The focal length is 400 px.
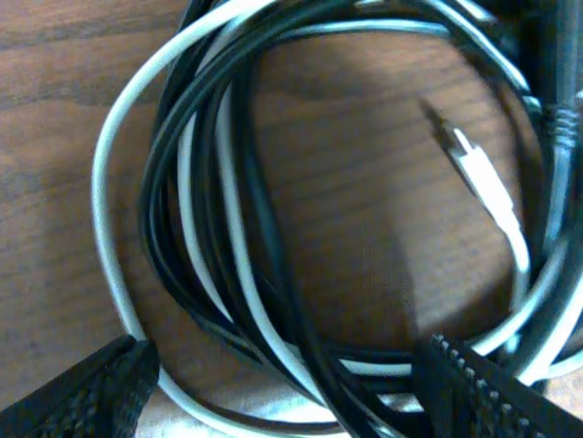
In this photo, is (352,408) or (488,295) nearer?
(352,408)

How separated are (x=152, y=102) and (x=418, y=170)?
6.9 centimetres

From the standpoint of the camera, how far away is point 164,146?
8.7cm

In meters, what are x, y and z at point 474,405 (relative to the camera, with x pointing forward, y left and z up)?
(0.075, -0.035, -0.035)

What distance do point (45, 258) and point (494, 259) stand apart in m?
0.116

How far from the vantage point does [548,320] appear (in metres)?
0.096

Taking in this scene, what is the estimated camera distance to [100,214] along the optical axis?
0.093m

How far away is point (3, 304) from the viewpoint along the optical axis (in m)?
0.094

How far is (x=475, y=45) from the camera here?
0.099 meters

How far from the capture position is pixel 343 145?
101 millimetres

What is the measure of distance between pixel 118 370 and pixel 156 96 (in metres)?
0.063

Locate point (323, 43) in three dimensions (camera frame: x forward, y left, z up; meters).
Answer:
(0.099, -0.008, 0.044)

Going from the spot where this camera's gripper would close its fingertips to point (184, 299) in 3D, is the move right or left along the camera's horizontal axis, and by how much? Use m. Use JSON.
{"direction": "left", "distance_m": 0.023}

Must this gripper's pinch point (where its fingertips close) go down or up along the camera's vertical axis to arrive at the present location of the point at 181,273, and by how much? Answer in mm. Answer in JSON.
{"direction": "up", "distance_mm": 21}

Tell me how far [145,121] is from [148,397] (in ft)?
0.223

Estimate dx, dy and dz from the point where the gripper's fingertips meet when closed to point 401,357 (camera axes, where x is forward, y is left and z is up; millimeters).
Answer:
(8, -31, -2)

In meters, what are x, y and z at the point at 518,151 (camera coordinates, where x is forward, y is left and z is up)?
(0.106, -0.061, 0.018)

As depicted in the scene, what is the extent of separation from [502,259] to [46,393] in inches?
4.25

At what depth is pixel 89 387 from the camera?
6.9 centimetres

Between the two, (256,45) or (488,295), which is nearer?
(256,45)

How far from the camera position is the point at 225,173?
92 mm

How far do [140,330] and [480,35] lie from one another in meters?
0.110

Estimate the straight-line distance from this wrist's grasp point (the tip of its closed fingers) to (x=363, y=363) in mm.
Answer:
21

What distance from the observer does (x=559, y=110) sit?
90mm
